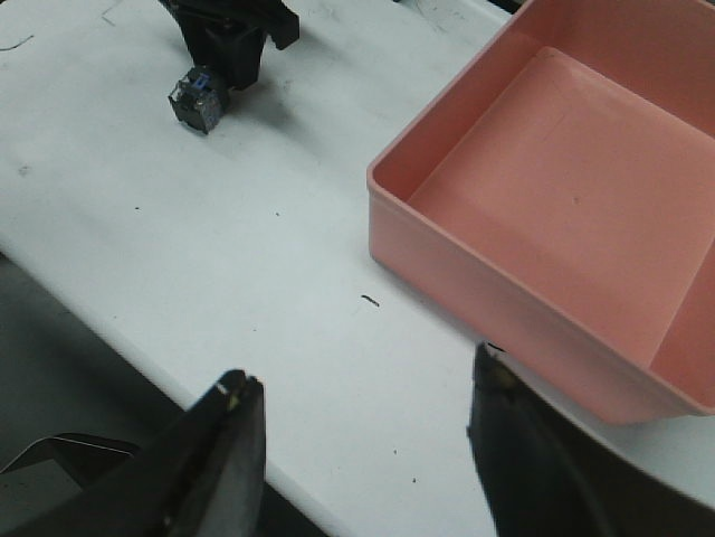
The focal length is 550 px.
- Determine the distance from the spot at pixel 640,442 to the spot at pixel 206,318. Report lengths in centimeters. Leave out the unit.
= 31.1
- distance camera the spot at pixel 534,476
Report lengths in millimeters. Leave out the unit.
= 79
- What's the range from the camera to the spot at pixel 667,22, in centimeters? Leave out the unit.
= 45.7
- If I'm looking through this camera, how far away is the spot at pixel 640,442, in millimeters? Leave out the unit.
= 378
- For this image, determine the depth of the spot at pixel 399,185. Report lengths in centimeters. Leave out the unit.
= 40.3
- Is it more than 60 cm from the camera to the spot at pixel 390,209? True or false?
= False.
